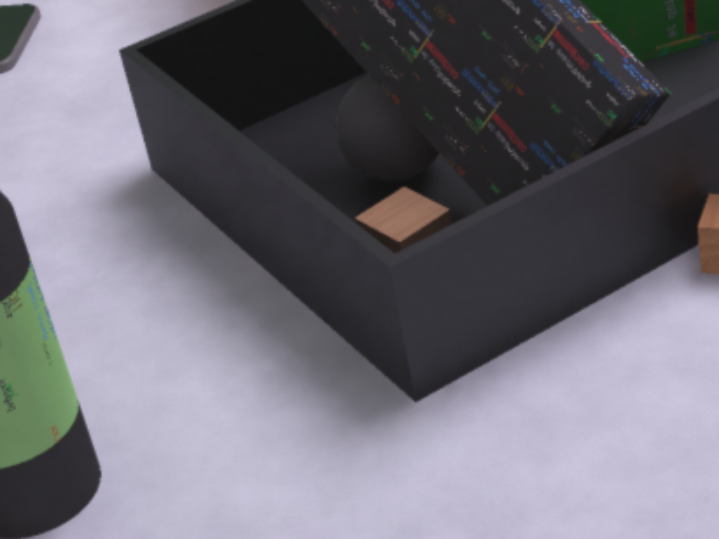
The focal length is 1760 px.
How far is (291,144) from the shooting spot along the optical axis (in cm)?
95.8

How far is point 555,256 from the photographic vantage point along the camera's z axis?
2.570 ft

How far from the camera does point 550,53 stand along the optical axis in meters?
0.800

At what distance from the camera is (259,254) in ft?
2.859

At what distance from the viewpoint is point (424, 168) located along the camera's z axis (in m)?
0.898

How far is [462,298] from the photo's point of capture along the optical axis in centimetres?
76.3
